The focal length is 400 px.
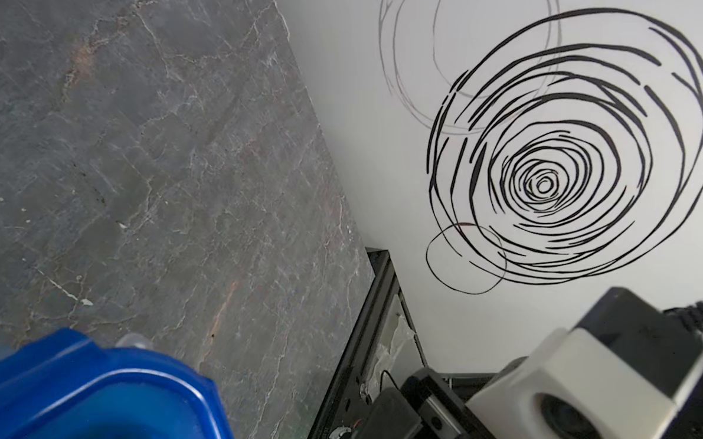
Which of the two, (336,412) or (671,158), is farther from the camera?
(671,158)

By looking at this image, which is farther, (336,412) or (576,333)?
(336,412)

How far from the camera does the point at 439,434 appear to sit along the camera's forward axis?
170mm

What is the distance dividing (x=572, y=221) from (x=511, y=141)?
132 millimetres

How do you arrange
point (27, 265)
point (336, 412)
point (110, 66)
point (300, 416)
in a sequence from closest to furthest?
1. point (27, 265)
2. point (110, 66)
3. point (300, 416)
4. point (336, 412)

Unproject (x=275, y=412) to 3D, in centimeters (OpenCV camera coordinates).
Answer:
(-6.7, 16.1, 33.4)

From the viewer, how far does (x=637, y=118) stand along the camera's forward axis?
0.44 metres

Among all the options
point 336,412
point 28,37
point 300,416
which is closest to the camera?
point 28,37

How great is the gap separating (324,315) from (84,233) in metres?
0.26

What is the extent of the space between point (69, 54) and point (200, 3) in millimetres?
137

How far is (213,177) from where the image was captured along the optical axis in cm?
32.0

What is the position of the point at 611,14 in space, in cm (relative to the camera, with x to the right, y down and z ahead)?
(25.6, -18.6, 41.3)

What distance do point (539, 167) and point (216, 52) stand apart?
384mm

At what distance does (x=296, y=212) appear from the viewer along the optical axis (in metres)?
0.42

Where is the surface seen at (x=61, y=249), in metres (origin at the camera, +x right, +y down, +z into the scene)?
(-0.156, 0.016, 0.211)

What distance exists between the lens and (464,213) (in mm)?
557

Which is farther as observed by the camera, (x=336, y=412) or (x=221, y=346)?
(x=336, y=412)

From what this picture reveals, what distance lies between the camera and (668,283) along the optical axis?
51.6cm

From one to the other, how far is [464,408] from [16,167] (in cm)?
24.4

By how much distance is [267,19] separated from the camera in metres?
0.43

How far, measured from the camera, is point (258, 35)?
0.41 meters

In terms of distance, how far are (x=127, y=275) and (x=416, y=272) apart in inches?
18.10

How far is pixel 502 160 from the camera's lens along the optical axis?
0.51 m
